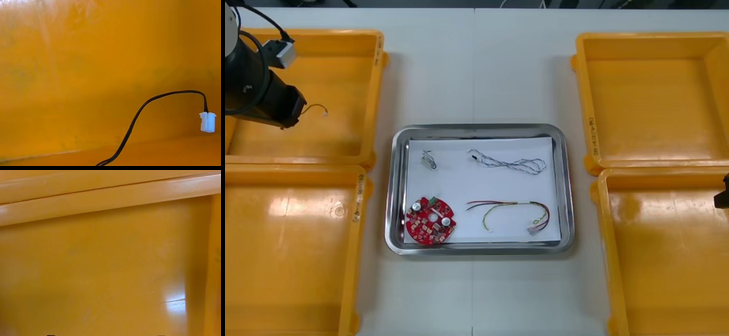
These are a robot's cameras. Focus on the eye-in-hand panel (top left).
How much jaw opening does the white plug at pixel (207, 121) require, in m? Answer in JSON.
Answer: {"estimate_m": 0.013}
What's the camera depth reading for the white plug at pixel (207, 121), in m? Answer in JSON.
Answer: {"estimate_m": 0.195}
